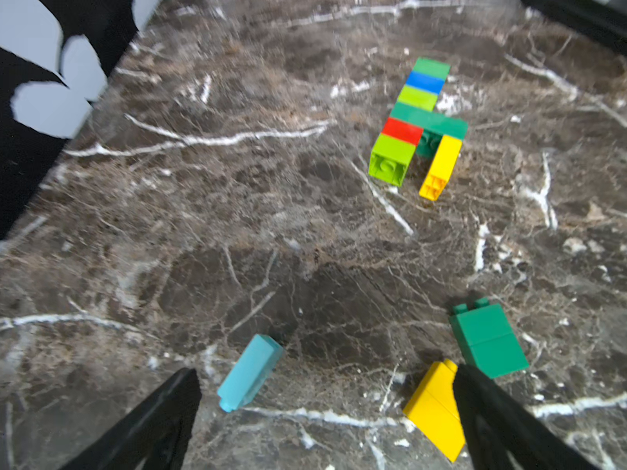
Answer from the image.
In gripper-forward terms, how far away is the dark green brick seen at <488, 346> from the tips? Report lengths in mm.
57 mm along the approach axis.

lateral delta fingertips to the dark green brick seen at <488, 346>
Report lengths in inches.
Should be 4.3 in to the right.

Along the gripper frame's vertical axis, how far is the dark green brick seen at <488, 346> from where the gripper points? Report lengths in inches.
Move 2.1 in down.

